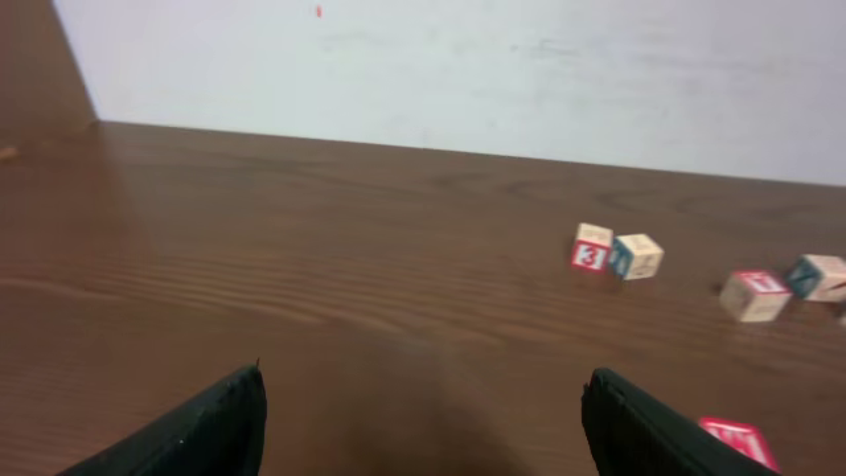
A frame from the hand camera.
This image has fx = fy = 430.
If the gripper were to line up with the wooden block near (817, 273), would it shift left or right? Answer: Right
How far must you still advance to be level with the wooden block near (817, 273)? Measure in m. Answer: Approx. 0.239 metres
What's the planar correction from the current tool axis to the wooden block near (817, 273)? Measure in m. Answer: 0.330 metres to the right, then 0.112 metres down
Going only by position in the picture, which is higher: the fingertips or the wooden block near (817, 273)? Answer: The wooden block near (817, 273)
